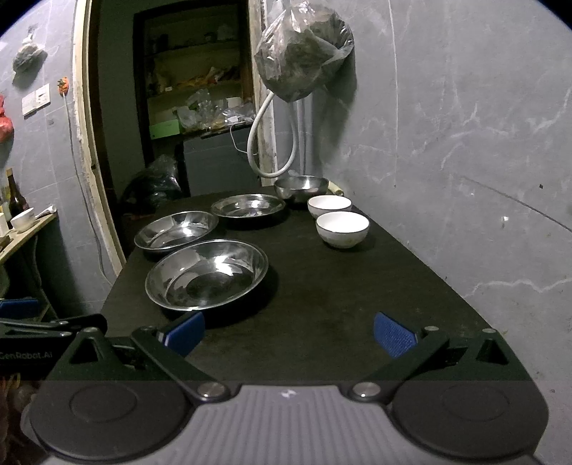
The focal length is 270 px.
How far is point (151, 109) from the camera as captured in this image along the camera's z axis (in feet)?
5.767

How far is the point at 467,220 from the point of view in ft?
0.908

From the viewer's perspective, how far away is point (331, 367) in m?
0.231

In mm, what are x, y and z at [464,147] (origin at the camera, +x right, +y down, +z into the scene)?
(212, -122, 255)

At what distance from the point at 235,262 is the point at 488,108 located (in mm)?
388

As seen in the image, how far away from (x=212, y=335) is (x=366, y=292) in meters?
0.196

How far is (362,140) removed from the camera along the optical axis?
0.508m

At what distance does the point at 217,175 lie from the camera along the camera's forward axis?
4.321 ft

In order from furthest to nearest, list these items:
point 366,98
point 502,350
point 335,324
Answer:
1. point 366,98
2. point 335,324
3. point 502,350

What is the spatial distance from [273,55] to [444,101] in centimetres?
42.5

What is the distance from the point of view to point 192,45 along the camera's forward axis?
1572 millimetres

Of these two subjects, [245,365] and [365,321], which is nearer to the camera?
[245,365]

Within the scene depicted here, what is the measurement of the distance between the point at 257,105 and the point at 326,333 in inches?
35.85

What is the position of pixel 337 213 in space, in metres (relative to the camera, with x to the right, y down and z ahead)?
(0.084, -0.062, 0.466)

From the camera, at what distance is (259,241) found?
1.514ft

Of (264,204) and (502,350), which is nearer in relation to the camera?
(502,350)

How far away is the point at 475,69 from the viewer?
19.2 cm

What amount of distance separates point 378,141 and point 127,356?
0.495 meters

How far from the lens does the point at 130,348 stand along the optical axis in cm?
7.3

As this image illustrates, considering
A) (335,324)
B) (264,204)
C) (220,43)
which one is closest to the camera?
(335,324)

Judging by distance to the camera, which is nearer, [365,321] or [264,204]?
[365,321]

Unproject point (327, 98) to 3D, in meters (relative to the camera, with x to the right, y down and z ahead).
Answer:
(0.099, -0.400, 0.627)

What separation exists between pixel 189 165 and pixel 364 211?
1.038 meters
